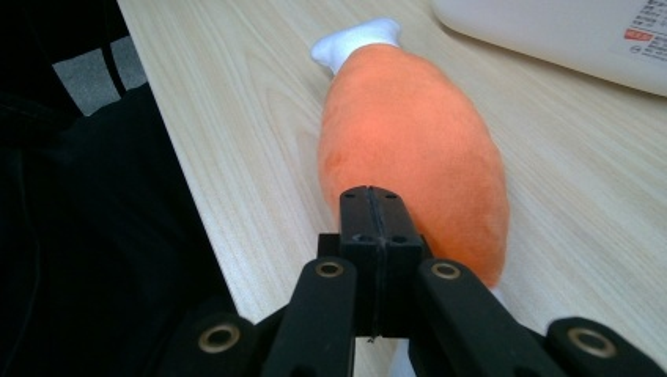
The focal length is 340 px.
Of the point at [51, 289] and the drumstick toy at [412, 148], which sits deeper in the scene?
My answer is the point at [51, 289].
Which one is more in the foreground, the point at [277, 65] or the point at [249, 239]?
The point at [249, 239] is closer.
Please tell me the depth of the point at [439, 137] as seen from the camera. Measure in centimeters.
12.5 cm, roughly.
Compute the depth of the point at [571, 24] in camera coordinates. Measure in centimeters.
I'd estimate 16.3 cm.
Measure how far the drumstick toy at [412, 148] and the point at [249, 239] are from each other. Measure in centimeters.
Looks like 10.0 cm.
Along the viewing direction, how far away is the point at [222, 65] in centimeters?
Approximately 23.4 cm.
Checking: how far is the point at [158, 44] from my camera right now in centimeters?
Maybe 25.5 cm.
